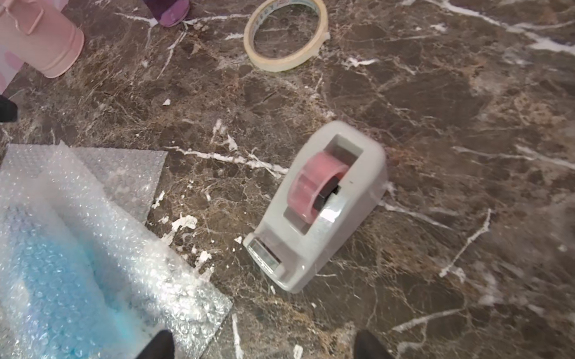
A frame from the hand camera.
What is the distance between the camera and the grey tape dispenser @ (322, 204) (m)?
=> 0.189 metres
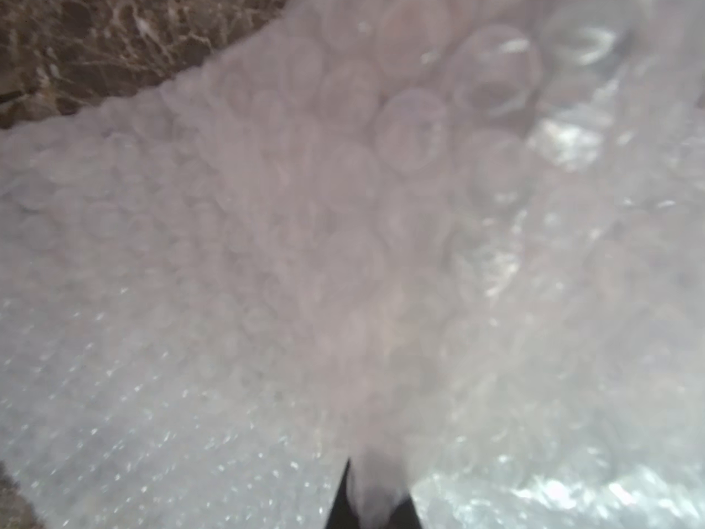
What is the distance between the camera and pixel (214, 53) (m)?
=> 0.101 metres
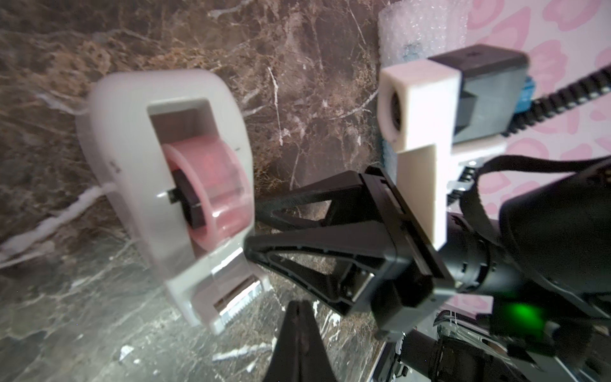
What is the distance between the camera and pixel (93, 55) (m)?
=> 0.096 metres
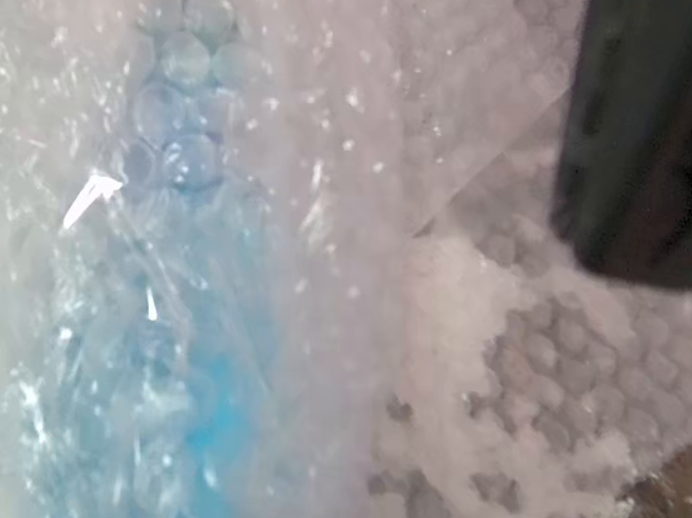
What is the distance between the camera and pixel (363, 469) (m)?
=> 0.175 metres
